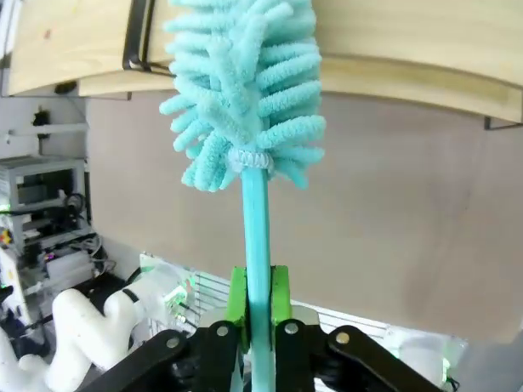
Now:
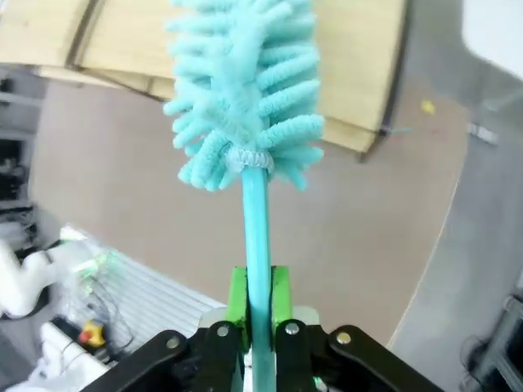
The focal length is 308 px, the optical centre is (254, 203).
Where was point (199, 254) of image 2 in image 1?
[317, 268]
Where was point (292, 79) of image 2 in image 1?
moved
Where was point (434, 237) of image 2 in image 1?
out of view
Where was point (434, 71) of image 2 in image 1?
hidden
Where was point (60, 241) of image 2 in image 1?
[141, 269]
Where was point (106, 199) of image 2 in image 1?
[190, 222]
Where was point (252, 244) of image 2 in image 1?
moved
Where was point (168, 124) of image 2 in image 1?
hidden
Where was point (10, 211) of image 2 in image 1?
[73, 241]
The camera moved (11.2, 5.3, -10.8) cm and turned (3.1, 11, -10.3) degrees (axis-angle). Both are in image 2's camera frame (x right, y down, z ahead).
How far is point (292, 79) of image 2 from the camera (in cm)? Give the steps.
In image 1: it moved, so can't triangulate
Depth by eye ≈ 11.2 cm
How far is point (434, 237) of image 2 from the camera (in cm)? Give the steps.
In image 1: out of view, so can't triangulate
Depth by eye ≈ 55.1 cm
